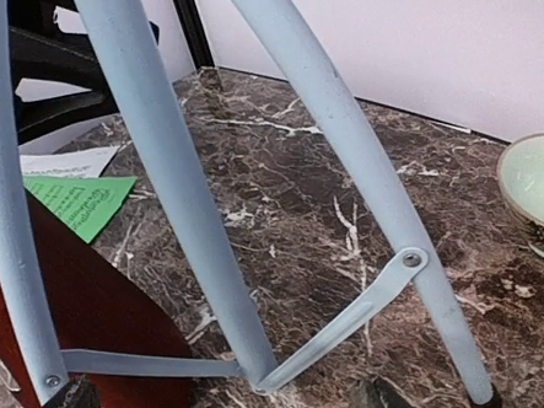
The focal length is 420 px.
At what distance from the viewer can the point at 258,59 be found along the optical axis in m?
0.697

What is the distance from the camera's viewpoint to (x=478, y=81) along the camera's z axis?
41.9 centimetres

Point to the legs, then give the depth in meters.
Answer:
(173, 160), 0.129 meters

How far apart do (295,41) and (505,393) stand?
0.799 ft

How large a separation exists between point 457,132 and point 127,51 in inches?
16.30

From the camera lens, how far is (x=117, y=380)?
8.10 inches

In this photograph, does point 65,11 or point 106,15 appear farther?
point 65,11

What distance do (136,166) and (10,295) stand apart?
0.434 meters

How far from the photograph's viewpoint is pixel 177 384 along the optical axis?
0.255 m

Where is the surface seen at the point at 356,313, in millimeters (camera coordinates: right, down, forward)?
(33, 43, 159)

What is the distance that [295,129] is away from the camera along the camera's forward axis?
51.0 centimetres

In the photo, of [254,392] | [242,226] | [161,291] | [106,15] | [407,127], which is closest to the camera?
[106,15]

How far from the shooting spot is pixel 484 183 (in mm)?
368

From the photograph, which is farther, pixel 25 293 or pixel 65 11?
pixel 65 11

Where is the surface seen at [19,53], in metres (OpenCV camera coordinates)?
(-0.090, -0.054, 0.126)

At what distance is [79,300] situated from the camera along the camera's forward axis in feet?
0.647

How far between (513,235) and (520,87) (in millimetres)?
172

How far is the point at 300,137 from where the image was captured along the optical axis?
495 millimetres
